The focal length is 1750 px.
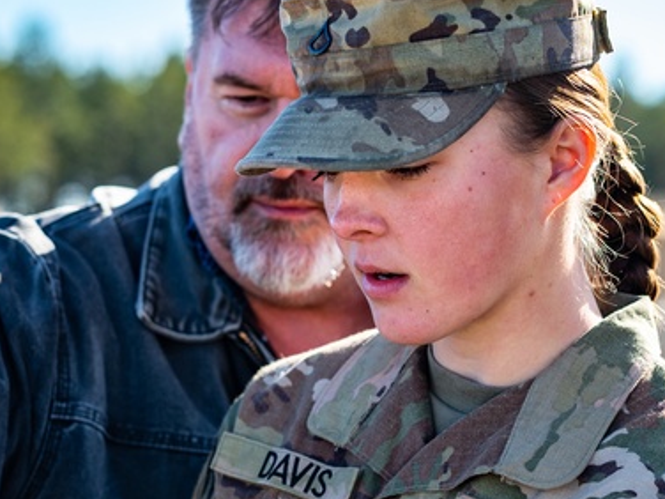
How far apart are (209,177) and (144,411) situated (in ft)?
1.44

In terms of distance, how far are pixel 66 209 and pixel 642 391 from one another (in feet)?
4.58

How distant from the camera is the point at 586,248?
2.59 metres

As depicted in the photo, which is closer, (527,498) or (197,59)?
(527,498)

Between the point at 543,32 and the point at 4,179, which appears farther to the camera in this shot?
the point at 4,179

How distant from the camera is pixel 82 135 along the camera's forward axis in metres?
60.8

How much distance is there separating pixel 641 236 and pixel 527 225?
13.5 inches

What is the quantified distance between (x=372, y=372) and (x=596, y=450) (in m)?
0.41

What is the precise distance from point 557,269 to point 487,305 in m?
0.15

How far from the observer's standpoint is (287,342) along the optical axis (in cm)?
336

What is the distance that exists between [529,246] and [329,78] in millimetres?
370

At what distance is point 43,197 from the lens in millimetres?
49958

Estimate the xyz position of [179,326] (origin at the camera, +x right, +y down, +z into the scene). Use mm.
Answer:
(-278, 141, 3234)

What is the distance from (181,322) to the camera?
3237 millimetres

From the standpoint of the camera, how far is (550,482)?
229cm

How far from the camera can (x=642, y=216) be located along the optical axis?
267 centimetres

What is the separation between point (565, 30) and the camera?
2.42 metres

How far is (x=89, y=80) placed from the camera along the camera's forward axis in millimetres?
69575

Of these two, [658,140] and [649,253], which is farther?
[658,140]

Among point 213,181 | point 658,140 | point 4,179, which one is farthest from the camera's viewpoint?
point 658,140

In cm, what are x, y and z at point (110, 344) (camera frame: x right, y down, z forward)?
(-40, 17, 321)

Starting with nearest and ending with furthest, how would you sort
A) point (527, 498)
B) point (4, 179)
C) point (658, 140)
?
point (527, 498)
point (4, 179)
point (658, 140)

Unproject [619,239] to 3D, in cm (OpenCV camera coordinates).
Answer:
(44, -2, 267)
